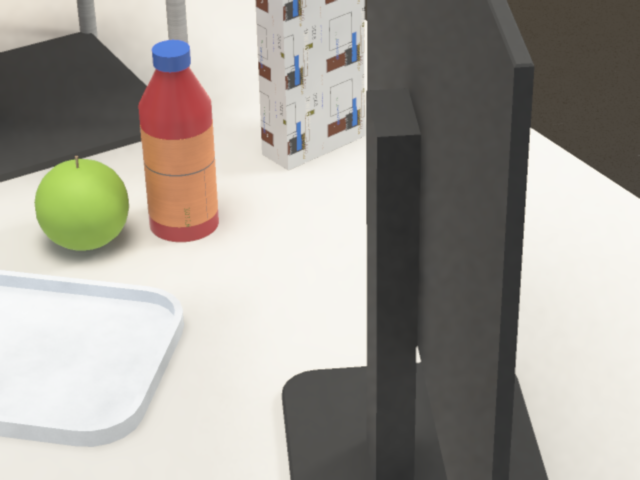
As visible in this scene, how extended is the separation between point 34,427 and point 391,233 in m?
0.323

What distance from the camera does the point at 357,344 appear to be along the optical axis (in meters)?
1.217

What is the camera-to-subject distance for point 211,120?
4.262ft

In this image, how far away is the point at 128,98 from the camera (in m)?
1.525

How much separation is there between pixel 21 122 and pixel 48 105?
0.037 metres

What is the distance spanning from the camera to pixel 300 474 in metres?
1.083

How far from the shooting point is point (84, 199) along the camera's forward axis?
1.284 metres

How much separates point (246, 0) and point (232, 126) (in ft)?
0.876

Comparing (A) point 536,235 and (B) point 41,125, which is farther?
(B) point 41,125

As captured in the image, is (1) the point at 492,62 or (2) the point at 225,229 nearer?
(1) the point at 492,62

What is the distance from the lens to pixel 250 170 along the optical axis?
1.428 metres

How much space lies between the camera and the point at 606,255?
130.9cm

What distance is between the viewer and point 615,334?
1.221m

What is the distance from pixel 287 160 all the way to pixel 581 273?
28.6 centimetres

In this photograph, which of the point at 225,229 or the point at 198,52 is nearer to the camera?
the point at 225,229

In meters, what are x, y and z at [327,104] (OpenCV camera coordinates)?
(0.007, -0.118, 1.422)

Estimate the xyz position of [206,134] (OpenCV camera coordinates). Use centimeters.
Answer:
(-9.0, -8.4, 129.4)

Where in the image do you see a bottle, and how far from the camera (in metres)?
[178,148], 1.286 metres
